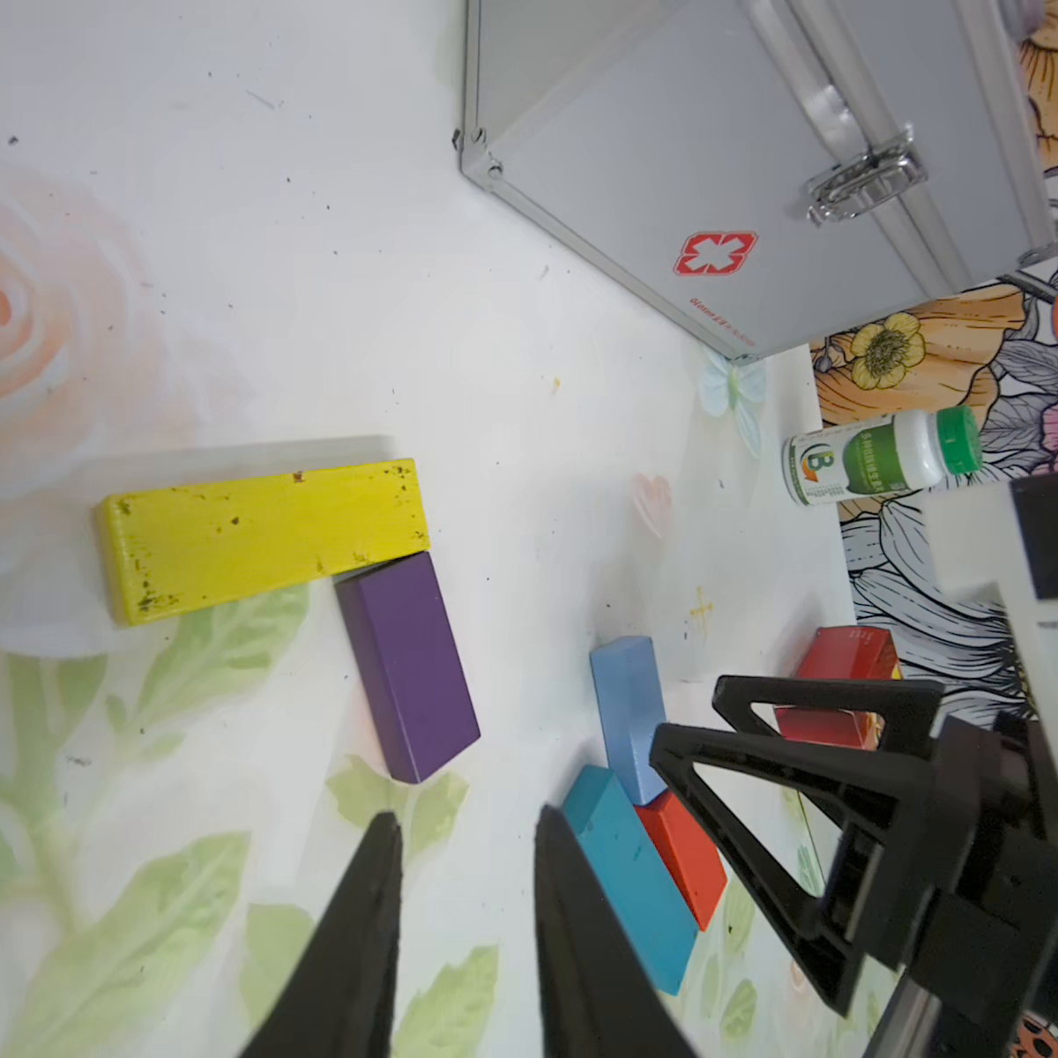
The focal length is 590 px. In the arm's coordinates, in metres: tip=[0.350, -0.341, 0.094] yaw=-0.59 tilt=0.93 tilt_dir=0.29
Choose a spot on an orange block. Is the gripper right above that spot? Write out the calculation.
Orange block: pixel (689, 853)
Spot straight below the gripper: (259, 761)
Error right in the picture ≈ 0.194 m
Error up in the picture ≈ -0.058 m
Picture right, in the arm's axes = (cos(yaw), sin(yaw)) = (cos(-0.59), sin(-0.59)) = (0.831, -0.556)
Picture up, in the arm's axes = (-sin(yaw), cos(yaw)) = (0.556, 0.831)
Move = error right × picture right + error up × picture up = 0.194 × (0.831, -0.556) + (-0.058) × (0.556, 0.831) = (0.129, -0.156) m
New position = tip + move = (0.350, -0.341) + (0.129, -0.156) = (0.479, -0.497) m
Length of the move = √(0.129² + (-0.156)²) = 0.202 m
Lined up (within 0.02 m)? 0.202 ≥ 0.02, so no
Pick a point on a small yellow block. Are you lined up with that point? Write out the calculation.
Small yellow block: pixel (201, 545)
Spot straight below the gripper: (259, 761)
Error right in the picture ≈ -0.023 m
Error up in the picture ≈ 0.053 m
Picture right, in the arm's axes = (cos(yaw), sin(yaw)) = (cos(-0.59), sin(-0.59)) = (0.831, -0.556)
Picture up, in the arm's axes = (-sin(yaw), cos(yaw)) = (0.556, 0.831)
Move = error right × picture right + error up × picture up = -0.023 × (0.831, -0.556) + 0.053 × (0.556, 0.831) = (0.010, 0.057) m
New position = tip + move = (0.350, -0.341) + (0.010, 0.057) = (0.360, -0.284) m
Length of the move = √(0.010² + 0.057²) = 0.058 m
Lined up (within 0.02 m)? 0.058 ≥ 0.02, so no
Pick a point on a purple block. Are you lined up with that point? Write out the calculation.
Purple block: pixel (389, 600)
Spot straight below the gripper: (259, 761)
Error right in the picture ≈ 0.032 m
Error up in the picture ≈ 0.042 m
Picture right, in the arm's axes = (cos(yaw), sin(yaw)) = (cos(-0.59), sin(-0.59)) = (0.831, -0.556)
Picture up, in the arm's axes = (-sin(yaw), cos(yaw)) = (0.556, 0.831)
Move = error right × picture right + error up × picture up = 0.032 × (0.831, -0.556) + 0.042 × (0.556, 0.831) = (0.050, 0.017) m
New position = tip + move = (0.350, -0.341) + (0.050, 0.017) = (0.400, -0.324) m
Length of the move = √(0.050² + 0.017²) = 0.053 m
Lined up (within 0.02 m)? 0.053 ≥ 0.02, so no
